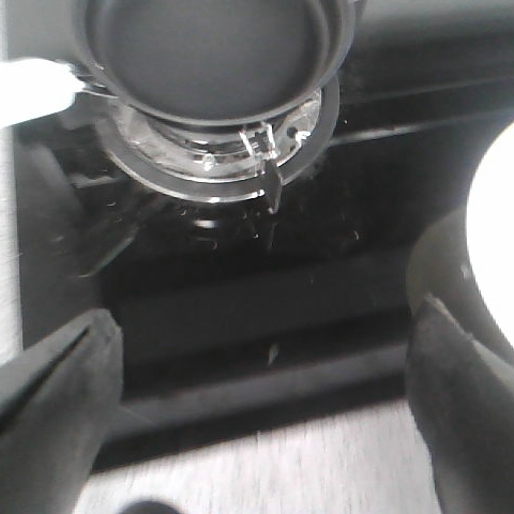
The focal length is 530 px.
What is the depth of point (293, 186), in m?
0.371
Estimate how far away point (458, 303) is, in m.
0.346
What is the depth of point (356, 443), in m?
0.310
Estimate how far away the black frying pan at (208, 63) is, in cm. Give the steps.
Real span ≈ 14.5 cm
Edges: (85, 63), (341, 63)
Apparent span = 341 - 85 = 256 px
Depth = focal length × real span / apparent span = 530 × 14.5 / 256 = 30.0 cm
